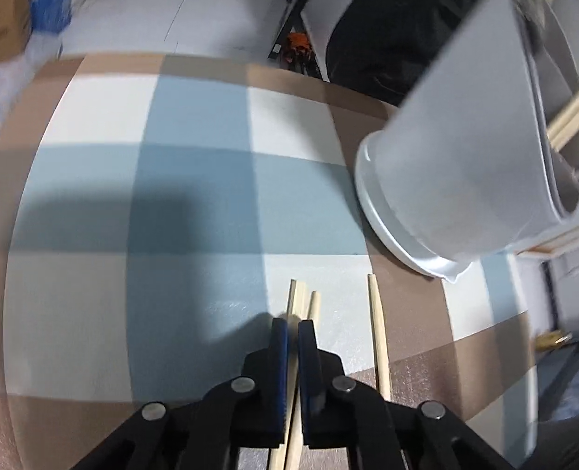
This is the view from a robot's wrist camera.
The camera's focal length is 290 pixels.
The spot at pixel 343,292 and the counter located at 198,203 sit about 8cm from each other.
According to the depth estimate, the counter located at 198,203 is 13cm from the camera.
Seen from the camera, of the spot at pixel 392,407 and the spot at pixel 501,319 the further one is the spot at pixel 501,319.
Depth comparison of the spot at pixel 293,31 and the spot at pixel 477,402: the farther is the spot at pixel 293,31.
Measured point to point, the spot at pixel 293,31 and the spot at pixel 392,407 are 125cm apart.
